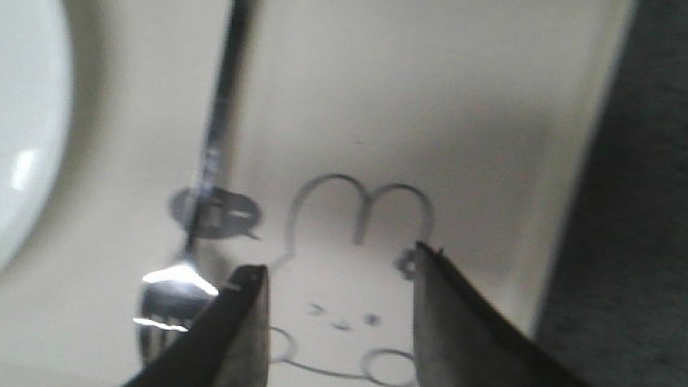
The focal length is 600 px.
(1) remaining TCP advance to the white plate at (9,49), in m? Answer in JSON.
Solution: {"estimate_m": 0.097}
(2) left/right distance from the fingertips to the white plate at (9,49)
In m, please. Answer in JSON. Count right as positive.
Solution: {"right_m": -0.110}
